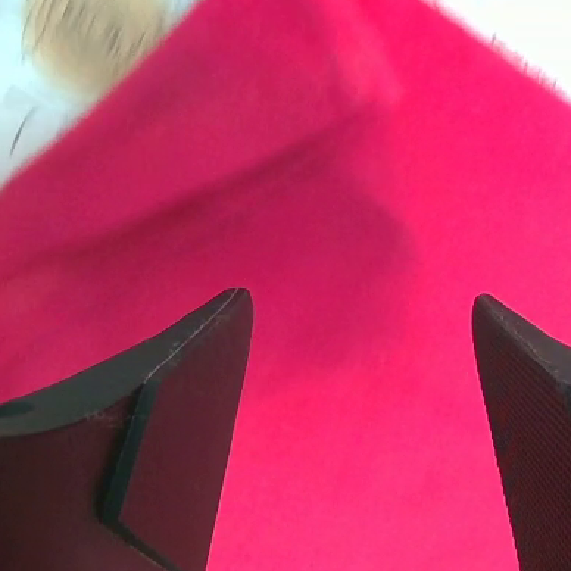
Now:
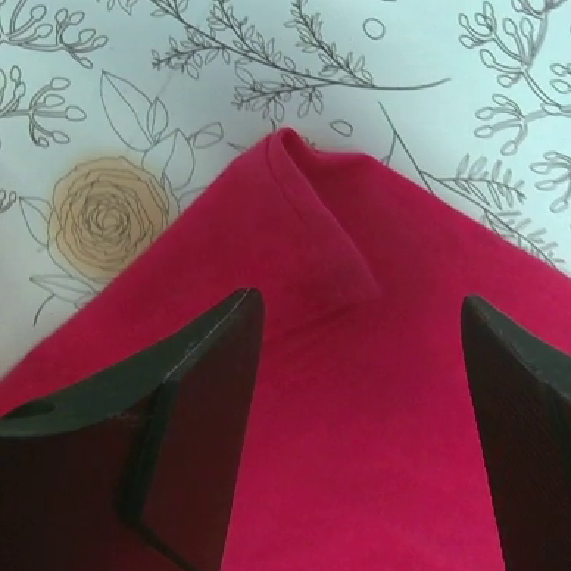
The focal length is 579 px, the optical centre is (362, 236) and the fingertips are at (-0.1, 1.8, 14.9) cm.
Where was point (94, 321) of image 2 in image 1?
[82, 144]
